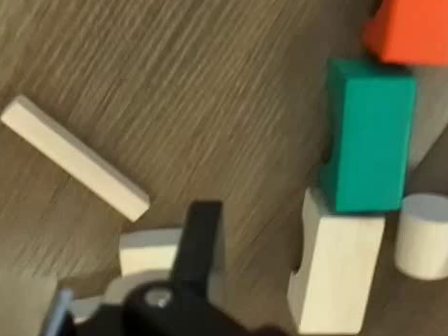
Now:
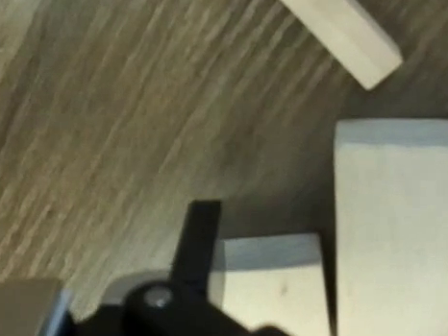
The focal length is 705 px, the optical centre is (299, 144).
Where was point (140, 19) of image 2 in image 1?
[7, 193]
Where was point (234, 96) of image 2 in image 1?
[62, 226]
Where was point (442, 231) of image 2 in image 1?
hidden
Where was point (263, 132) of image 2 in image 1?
[80, 243]
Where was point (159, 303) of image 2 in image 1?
on the gripper
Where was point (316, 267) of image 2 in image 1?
hidden
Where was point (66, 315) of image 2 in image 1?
on the gripper
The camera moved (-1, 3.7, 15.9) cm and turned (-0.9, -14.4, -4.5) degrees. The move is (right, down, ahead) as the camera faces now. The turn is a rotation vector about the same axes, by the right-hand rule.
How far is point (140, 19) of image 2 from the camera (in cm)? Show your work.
Match in image 1: (7, 193)
Lens distortion: small
Without the rotation = (7, 193) rotated by (0.9, 14.4, 4.5) degrees = (196, 164)
Shift in y = 164 - 19 = 145 px
Pixels from centre = 164 - 144 = 20 px
Depth = (focal length * move down - pixels from centre * move ahead) / shift = (705 * 3.7 - 20 * 15.9) / 145 = (2608.5 - 318) / 145 = 2290.5 / 145 = 15.8 cm
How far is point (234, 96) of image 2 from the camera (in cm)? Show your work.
Match in image 1: (62, 226)
Lens distortion: small
Without the rotation = (62, 226) rotated by (0.9, 14.4, 4.5) degrees = (243, 200)
Shift in y = 200 - 96 = 104 px
Pixels from centre = 200 - 144 = 56 px
Depth = (focal length * move down - pixels from centre * move ahead) / shift = (705 * 3.7 - 56 * 15.9) / 104 = (2608.5 - 890.4) / 104 = 1718.1 / 104 = 16.5 cm
